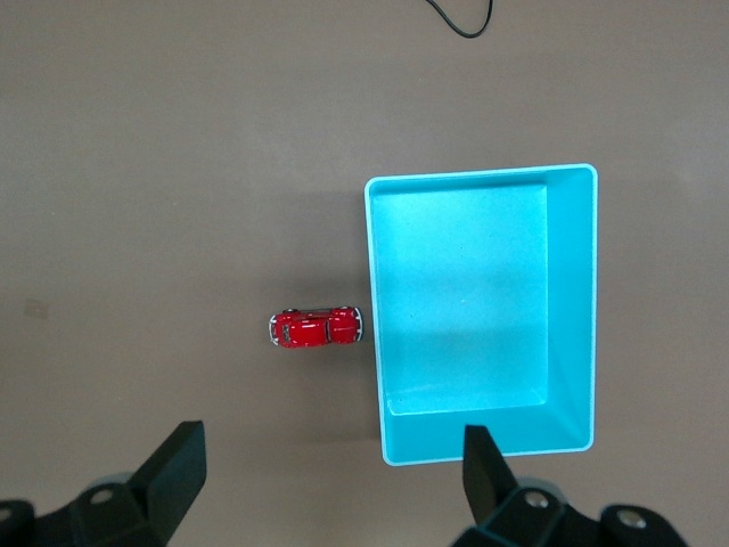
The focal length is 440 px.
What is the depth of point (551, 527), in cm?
9.6
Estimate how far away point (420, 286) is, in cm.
56.5
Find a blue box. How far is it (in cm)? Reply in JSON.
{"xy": [484, 255], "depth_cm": 55.9}
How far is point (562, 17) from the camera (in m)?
0.519
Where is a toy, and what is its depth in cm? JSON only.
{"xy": [333, 325], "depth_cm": 54.0}
